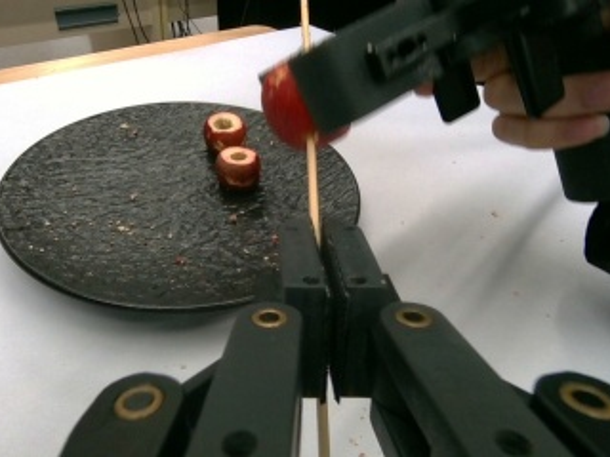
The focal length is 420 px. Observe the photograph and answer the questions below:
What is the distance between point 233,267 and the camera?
21.0cm

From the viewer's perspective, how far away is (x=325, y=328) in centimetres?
8.2

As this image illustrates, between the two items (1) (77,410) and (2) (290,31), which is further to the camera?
(2) (290,31)

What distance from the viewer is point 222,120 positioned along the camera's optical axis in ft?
0.962

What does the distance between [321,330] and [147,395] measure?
34 millimetres

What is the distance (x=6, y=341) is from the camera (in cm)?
17.3

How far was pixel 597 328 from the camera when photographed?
0.752ft

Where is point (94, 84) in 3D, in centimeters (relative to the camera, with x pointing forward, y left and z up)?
(37.8, 20.1, 13.7)

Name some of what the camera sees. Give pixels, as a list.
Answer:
- skewer [313, 179]

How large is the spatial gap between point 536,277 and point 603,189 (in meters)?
0.090

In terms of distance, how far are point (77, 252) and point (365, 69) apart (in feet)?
0.537

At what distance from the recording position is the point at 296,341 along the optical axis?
0.065 meters

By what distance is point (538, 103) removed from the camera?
0.132 meters

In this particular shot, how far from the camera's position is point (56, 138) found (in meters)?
0.262

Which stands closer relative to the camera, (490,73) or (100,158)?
(490,73)

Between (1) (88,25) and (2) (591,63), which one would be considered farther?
(1) (88,25)

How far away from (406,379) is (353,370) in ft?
0.068

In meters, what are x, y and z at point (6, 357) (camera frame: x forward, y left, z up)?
(0.168, 0.128, -0.055)
